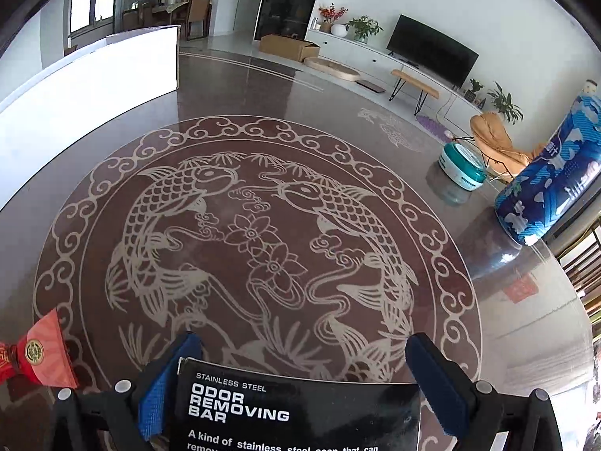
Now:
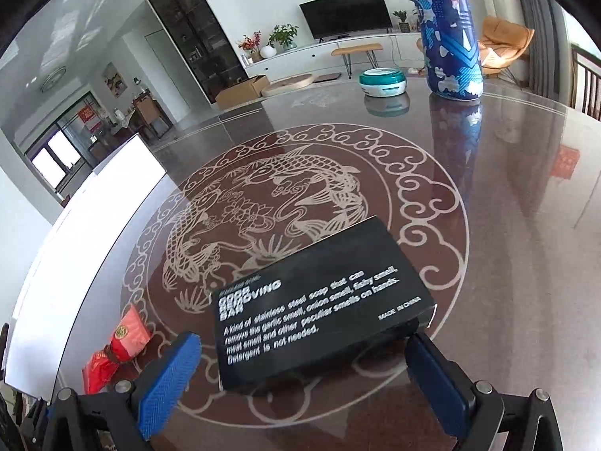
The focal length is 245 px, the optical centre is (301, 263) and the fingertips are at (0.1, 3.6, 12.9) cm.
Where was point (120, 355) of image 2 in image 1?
[27, 375]
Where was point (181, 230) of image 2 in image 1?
[158, 203]
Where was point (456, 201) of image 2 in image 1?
[476, 373]
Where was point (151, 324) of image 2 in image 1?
[75, 341]
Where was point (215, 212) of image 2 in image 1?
[219, 212]
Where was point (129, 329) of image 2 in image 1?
[46, 352]
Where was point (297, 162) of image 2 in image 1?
[354, 212]
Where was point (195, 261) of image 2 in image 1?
[165, 284]
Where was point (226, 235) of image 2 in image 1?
[224, 271]
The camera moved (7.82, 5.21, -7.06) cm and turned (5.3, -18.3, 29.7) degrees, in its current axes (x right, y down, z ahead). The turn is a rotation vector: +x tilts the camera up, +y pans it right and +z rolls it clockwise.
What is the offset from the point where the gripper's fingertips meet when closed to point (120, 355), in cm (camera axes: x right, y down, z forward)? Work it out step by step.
Match in image 1: (27, 375)
Lens distortion: too large to triangulate
Estimated depth ≈ 15.3 cm
Right of the camera ≈ -15.2 cm
Down from the camera ≈ 7.7 cm
Offset = (right, down, depth) - fingertips = (-15.2, 7.7, 15.3) - (0.1, 3.6, 12.9) = (-15.3, 4.1, 2.4) cm
Between the fingers? no
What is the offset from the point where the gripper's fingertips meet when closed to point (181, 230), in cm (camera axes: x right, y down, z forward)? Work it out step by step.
Match in image 1: (158, 203)
Lens distortion: large, but it mostly cancels out here
Corrected for the turn = (158, 203) rotated by (-5.3, 18.3, -29.7) degrees = (243, 281)
Shift in x = 243 - 181 = 62 px
Pixels from centre = 243 - 301 = -58 px
Depth = (focal length · move right - pixels from centre · move ahead) / shift = (245 · 7.82 - (-58) · (-7.06)) / 62 = (1915.9 - 409.48) / 62 = 1506.42 / 62 = 24.3 cm
Right of the camera ≈ -13.2 cm
Down from the camera ≈ -3.6 cm
Offset = (right, down, depth) - fingertips = (-13.2, -3.6, 24.3) - (0.1, 3.6, 12.9) = (-13.3, -7.2, 11.4) cm
Between the fingers? no
